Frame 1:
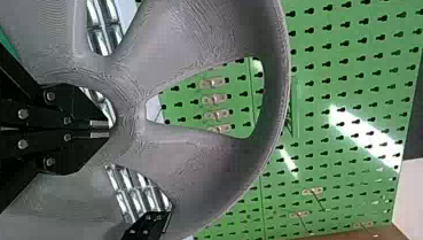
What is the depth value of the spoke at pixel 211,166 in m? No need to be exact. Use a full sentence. The scene depth at the spoke at pixel 211,166 is 0.20 m.
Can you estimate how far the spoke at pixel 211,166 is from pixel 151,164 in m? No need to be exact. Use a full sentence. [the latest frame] The spoke at pixel 211,166 lies at a distance from pixel 151,164 of about 0.06 m.
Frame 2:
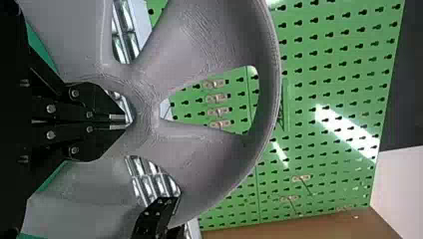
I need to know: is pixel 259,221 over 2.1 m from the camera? No.
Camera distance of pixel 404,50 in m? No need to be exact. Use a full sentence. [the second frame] The estimated depth of pixel 404,50 from the camera is 0.77 m.
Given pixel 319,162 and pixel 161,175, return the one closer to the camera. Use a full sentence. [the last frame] Of pixel 319,162 and pixel 161,175, nearest the camera position is pixel 161,175.
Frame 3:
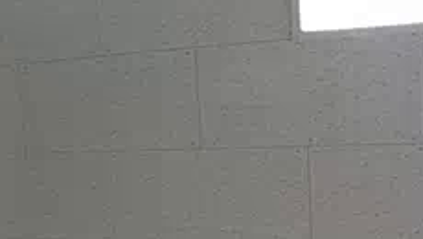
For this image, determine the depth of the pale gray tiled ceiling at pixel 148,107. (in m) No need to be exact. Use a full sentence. In this image, the depth of the pale gray tiled ceiling at pixel 148,107 is roughly 1.19 m.
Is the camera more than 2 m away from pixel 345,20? No.
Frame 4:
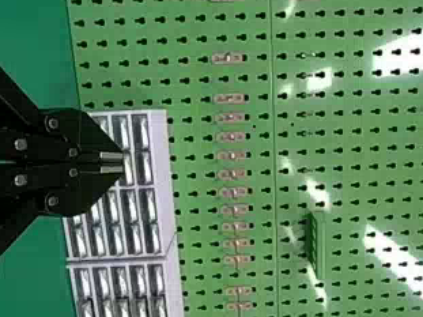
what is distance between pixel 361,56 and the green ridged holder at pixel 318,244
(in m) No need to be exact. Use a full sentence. The Euclidean distance from pixel 361,56 to the green ridged holder at pixel 318,244 measures 0.50 m.
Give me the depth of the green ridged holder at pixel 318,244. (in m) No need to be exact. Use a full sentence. Looking through the camera, the green ridged holder at pixel 318,244 is about 0.74 m away.
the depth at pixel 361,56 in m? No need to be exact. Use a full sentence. The scene depth at pixel 361,56 is 0.73 m.
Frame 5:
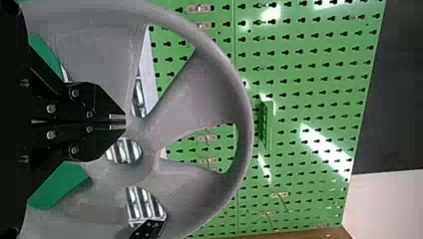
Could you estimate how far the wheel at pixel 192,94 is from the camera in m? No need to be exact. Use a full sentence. The range from the camera to the wheel at pixel 192,94 is 0.23 m.
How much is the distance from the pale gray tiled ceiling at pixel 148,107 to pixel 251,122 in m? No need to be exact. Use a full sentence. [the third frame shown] The actual distance between the pale gray tiled ceiling at pixel 148,107 and pixel 251,122 is close to 0.31 m.
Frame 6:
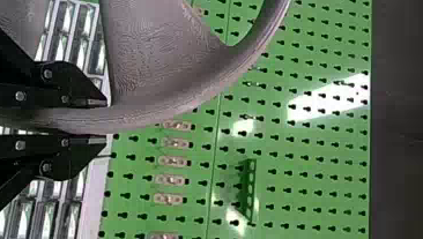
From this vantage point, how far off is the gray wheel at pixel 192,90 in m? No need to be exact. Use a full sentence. The gray wheel at pixel 192,90 is at a depth of 0.14 m.
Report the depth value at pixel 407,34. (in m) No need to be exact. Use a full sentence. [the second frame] Looking through the camera, pixel 407,34 is about 0.75 m away.
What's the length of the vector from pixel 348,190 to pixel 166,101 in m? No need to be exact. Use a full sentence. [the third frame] From pixel 348,190 to pixel 166,101 it is 0.56 m.
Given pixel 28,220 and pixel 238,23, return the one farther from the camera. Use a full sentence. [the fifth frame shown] Of pixel 28,220 and pixel 238,23, the more distant from the viewpoint is pixel 238,23.
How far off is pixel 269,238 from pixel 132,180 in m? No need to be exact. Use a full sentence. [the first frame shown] In the real scene, pixel 132,180 and pixel 269,238 are separated by 0.62 m, point to point.
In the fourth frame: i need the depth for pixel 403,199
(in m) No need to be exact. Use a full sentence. The estimated depth of pixel 403,199 from the camera is 0.77 m.
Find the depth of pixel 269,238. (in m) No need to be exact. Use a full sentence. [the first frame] The z-distance from the camera to pixel 269,238 is 0.97 m.
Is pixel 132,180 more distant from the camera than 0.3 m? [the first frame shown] Yes.
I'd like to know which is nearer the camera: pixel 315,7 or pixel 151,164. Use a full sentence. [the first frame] Looking at pixel 315,7 and pixel 151,164, what sits nearer the lens is pixel 151,164.
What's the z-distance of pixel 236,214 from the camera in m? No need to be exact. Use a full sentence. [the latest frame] Pixel 236,214 sits 0.69 m from the camera.
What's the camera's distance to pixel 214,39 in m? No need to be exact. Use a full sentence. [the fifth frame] The image puts pixel 214,39 at a depth of 0.71 m.
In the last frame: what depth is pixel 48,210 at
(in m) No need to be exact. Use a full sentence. As far as I can tell, pixel 48,210 is 0.46 m from the camera.
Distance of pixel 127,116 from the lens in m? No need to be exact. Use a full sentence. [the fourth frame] Pixel 127,116 lies at roughly 0.63 m from the camera.
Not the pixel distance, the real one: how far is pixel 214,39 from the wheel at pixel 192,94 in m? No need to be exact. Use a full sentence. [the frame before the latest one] The wheel at pixel 192,94 lies at a distance from pixel 214,39 of about 0.54 m.
